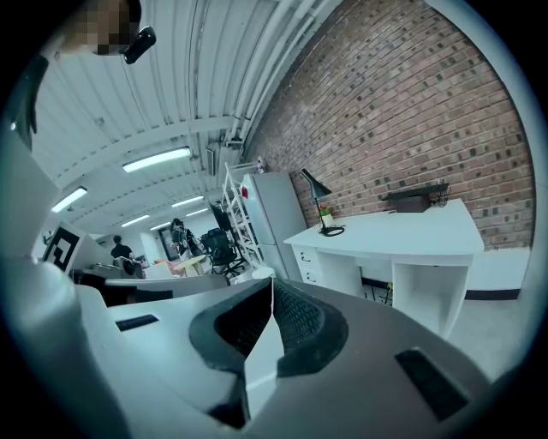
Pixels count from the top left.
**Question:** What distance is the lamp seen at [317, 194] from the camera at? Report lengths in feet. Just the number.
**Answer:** 2.7

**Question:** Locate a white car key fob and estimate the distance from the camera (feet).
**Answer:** No white car key fob in this image

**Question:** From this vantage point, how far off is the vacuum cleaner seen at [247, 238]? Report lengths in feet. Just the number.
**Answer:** Not found

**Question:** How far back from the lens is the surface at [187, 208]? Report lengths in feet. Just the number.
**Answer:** 13.2

